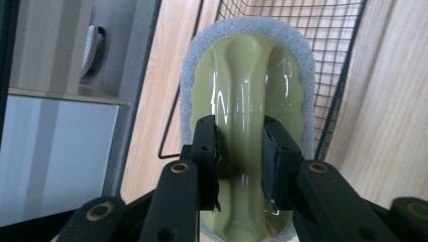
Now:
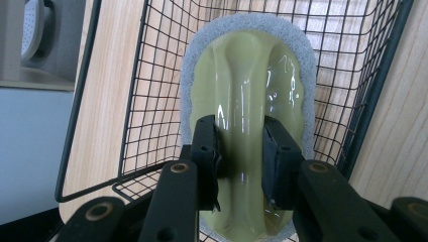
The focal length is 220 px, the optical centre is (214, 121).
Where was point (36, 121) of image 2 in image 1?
[86, 129]
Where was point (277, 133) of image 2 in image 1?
on the gripper
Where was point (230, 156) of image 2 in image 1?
moved
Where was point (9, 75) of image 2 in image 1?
[70, 89]
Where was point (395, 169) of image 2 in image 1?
[371, 152]
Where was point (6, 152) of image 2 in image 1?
[61, 154]
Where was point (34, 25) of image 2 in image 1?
[89, 49]
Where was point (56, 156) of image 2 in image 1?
[98, 161]
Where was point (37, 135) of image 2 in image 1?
[86, 141]
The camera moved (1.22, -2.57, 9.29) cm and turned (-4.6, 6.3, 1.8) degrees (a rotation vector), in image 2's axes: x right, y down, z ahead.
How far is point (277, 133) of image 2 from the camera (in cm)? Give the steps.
In image 1: it moves with the camera, so can't triangulate
Estimated depth ≈ 8.5 cm
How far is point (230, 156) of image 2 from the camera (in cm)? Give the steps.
In image 1: it moved, so can't triangulate
Estimated depth ≈ 9.1 cm
